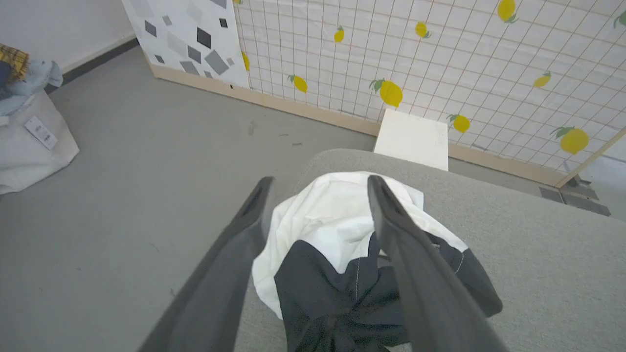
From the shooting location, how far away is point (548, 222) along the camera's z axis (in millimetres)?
334

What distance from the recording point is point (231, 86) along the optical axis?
106.3 centimetres

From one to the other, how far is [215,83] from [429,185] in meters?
1.018

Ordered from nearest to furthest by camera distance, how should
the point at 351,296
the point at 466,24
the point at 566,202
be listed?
the point at 351,296, the point at 466,24, the point at 566,202

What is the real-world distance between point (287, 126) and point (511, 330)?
0.888 meters

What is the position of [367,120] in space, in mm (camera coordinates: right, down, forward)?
(218, -185, 945)

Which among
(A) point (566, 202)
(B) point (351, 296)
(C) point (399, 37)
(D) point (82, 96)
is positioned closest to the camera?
(B) point (351, 296)

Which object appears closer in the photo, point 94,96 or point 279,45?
point 279,45

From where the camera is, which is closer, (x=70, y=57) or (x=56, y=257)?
(x=56, y=257)

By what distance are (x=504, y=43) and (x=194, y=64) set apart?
3.640 ft

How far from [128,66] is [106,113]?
1.363 feet

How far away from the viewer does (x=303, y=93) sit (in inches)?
37.73

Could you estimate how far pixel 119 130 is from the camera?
3.141ft

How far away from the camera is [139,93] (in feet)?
3.694

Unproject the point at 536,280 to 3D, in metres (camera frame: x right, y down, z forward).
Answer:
(0.269, 0.136, 0.273)

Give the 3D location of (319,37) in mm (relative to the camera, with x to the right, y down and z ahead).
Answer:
(27, -423, 780)

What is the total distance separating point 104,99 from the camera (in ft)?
3.583

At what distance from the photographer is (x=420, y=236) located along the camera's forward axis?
9.1 centimetres

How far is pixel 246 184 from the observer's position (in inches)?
31.70

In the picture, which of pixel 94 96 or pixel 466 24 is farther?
pixel 94 96

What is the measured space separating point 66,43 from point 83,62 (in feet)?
0.355

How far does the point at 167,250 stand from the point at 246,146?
0.433 m

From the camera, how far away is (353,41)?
0.752 m
